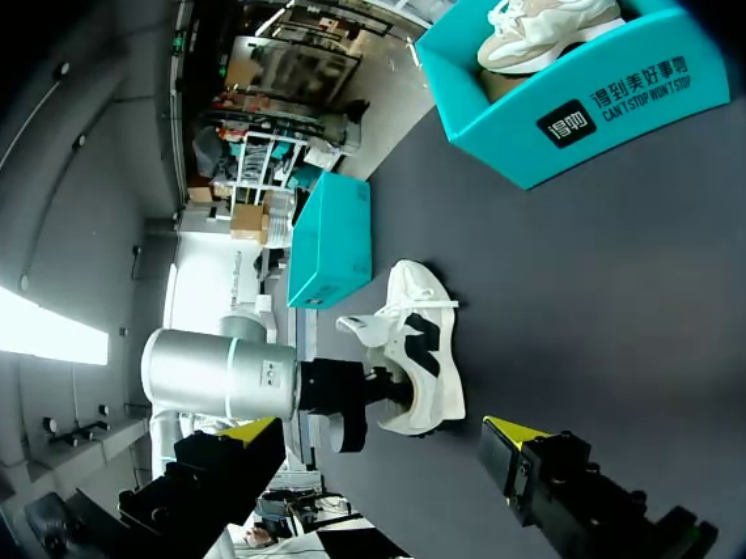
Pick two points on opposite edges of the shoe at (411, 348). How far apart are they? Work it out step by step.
True size ≈ 22.3 cm
Endpoints: (387, 292), (443, 419)
Size in the image = √((443 - 387)² + (419 - 292)²) = 139 px
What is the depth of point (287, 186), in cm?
366.2
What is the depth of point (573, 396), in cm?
24.1
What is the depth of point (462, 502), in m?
0.36
